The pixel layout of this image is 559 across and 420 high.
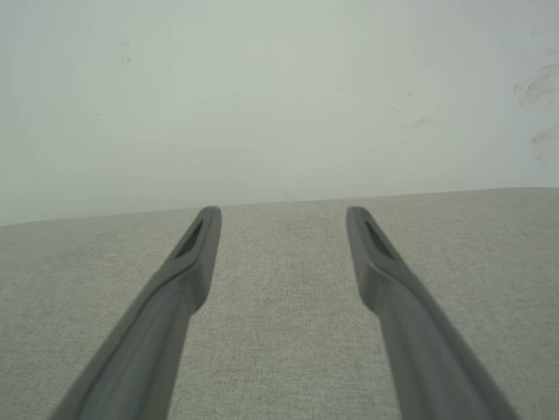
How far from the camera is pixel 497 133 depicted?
1.841ft

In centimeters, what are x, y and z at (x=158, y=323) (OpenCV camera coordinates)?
(-2.6, 2.5, 6.9)

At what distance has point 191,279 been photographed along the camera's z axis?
82mm

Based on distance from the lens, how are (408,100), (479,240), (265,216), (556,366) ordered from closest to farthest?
(556,366) → (479,240) → (265,216) → (408,100)

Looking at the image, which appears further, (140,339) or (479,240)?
(479,240)

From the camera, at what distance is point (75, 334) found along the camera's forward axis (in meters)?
0.293

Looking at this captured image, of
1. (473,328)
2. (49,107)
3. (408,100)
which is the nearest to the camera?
(473,328)

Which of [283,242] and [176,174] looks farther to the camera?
[176,174]

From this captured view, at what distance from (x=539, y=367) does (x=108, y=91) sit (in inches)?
29.95

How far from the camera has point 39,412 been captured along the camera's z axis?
0.762 ft

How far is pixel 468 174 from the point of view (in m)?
0.602

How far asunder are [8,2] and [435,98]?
2.764ft

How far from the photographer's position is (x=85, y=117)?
2.185ft

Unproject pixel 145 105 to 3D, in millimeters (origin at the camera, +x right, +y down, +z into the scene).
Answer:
(-274, -214, 633)

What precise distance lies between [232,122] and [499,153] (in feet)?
1.685

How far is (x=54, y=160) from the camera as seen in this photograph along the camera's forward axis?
729mm

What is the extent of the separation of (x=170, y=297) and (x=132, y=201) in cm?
74.7

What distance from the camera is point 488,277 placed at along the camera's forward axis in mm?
287

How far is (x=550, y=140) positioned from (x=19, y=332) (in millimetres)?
831

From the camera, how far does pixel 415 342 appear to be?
6.4 centimetres

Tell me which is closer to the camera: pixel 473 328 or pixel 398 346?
pixel 398 346

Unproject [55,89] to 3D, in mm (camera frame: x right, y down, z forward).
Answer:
(-475, -256, 646)

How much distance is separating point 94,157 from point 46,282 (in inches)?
16.29
